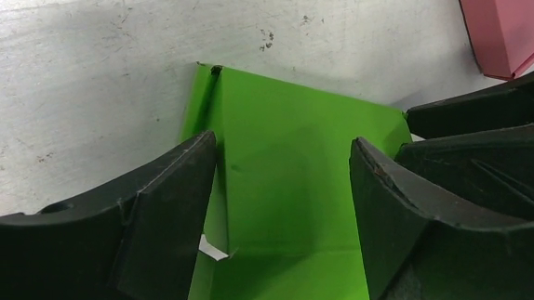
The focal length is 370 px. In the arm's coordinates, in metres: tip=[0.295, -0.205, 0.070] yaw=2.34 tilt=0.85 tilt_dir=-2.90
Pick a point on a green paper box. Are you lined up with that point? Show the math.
Green paper box: pixel (280, 215)
Spot straight below the gripper: (270, 136)
Gap right in the picture ≈ -0.005 m (as if seen from straight overhead; perspective puts the point's pixel right of the landing spot)
Gap up in the picture ≈ -0.027 m
Picture right, in the arm's axes = (cos(yaw), sin(yaw)) = (cos(2.34), sin(2.34)) = (-0.696, 0.718)
Picture up, in the arm's axes = (-sin(yaw), cos(yaw)) = (-0.718, -0.696)
Move = gap right × picture right + gap up × picture up = -0.005 × (-0.696, 0.718) + (-0.027) × (-0.718, -0.696) = (0.023, 0.015) m
Target = tip + move = (0.295, -0.205) + (0.023, 0.015) = (0.318, -0.190) m
Length of the move = √(0.023² + 0.015²) = 0.027 m
Lined up (within 0.02 m)? 0.027 ≥ 0.02, so no
